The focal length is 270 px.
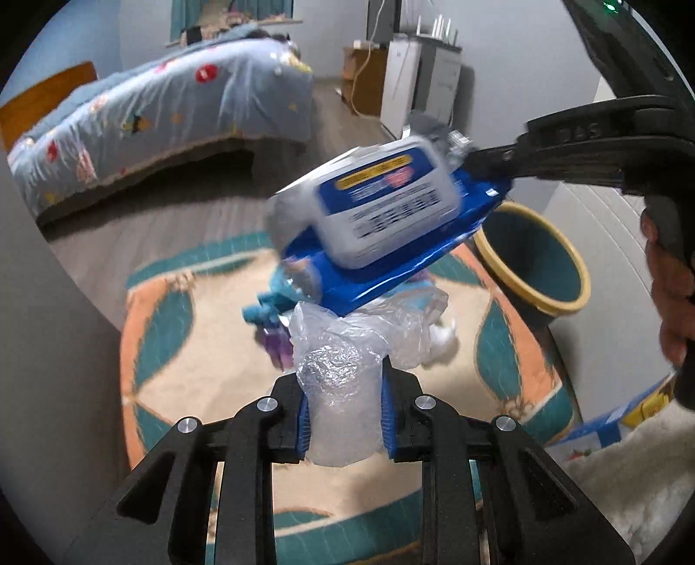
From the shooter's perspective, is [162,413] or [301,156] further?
[301,156]

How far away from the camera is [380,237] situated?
14.4 centimetres

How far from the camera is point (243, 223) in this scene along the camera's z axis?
0.75m

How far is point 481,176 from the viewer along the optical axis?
5.68 inches

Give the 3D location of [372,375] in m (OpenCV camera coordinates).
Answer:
(0.010, 0.038, 0.111)

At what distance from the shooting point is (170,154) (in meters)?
0.70

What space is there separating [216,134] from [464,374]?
924 millimetres

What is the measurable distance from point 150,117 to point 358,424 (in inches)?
41.47

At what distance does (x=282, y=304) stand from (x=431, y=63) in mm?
1184

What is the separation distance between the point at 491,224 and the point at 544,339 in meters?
0.38

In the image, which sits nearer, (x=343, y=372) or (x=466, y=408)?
(x=343, y=372)

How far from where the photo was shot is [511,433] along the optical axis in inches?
2.45

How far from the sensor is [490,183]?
0.14 meters

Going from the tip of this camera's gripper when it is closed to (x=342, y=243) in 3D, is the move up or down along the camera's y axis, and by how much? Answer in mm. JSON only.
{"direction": "up", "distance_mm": 58}

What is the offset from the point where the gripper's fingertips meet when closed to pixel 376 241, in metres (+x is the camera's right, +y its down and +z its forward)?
(0.016, -0.059, 0.013)

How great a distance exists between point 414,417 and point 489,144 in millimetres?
1183

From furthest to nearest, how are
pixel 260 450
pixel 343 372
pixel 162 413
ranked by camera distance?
pixel 162 413
pixel 343 372
pixel 260 450

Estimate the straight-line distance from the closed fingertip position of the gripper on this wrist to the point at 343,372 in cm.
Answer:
2.0

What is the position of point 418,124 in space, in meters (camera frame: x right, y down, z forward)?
(0.048, -0.111, 0.154)

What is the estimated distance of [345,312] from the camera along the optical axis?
14.4 cm

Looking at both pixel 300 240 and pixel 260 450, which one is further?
pixel 300 240

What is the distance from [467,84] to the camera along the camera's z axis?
883 millimetres

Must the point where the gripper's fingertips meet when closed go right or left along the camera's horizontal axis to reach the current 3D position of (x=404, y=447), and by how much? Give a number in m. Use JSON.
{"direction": "right", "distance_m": 0.017}

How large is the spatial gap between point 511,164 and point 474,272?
0.826 feet

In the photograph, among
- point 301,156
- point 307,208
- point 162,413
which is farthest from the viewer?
point 301,156

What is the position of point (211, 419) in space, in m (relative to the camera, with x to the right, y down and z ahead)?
(-0.137, 0.131, 0.219)

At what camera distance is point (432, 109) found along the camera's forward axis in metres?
0.99
